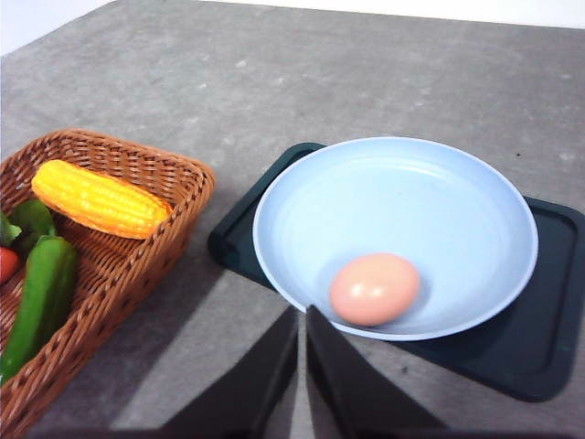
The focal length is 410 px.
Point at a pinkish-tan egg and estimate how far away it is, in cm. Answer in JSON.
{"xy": [374, 289], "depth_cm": 24.7}
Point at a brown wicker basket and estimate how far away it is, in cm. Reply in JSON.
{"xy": [173, 173], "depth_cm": 33.4}
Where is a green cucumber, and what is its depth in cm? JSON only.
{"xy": [42, 283], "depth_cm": 28.1}
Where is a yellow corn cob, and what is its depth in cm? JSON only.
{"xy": [96, 198], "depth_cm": 32.2}
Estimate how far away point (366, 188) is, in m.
0.357
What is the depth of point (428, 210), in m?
0.334
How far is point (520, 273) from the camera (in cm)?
26.3
